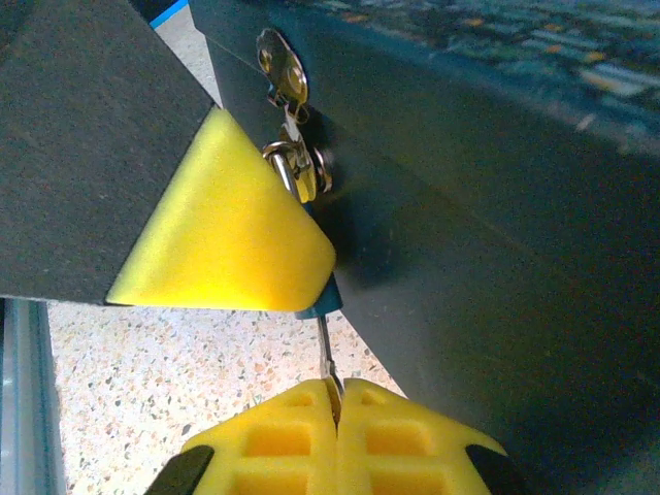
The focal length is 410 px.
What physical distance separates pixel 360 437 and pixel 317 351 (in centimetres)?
10.5

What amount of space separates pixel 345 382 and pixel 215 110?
60mm

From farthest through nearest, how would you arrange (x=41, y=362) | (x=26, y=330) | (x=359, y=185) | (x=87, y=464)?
(x=26, y=330) > (x=41, y=362) > (x=87, y=464) > (x=359, y=185)

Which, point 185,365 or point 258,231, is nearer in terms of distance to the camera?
point 258,231

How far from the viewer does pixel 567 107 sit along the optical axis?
3.4cm

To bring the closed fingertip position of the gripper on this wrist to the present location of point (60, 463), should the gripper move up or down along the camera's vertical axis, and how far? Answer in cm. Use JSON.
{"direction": "down", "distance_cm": 6.7}

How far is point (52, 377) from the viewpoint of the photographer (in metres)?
0.227

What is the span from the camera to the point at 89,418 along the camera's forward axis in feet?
0.655

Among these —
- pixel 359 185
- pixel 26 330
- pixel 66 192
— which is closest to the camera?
pixel 66 192

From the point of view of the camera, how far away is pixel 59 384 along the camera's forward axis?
222 mm

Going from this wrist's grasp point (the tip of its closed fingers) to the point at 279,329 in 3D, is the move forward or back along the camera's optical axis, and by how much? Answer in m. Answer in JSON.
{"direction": "forward", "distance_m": 0.090}

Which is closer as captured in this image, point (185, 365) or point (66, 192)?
point (66, 192)

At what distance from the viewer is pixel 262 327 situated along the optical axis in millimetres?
188

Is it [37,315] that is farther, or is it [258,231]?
[37,315]

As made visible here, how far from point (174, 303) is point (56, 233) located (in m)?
0.019

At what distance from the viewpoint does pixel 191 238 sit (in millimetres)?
62

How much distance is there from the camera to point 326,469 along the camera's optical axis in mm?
58

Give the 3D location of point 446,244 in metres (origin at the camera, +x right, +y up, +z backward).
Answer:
(0.018, 0.001, -0.064)

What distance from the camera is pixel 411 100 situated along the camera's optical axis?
5.0cm

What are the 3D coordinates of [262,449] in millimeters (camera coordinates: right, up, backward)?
(-12, -35, -71)

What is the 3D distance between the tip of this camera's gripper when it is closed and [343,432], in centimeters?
2.6

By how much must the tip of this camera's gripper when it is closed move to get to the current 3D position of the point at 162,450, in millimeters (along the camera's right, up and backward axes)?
(-75, -51, -80)

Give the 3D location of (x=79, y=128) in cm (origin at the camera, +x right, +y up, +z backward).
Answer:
(-3.5, 1.7, -5.6)

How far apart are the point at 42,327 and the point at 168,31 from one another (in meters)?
0.394

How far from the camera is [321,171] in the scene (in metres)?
0.088

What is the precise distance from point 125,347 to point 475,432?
0.668 feet
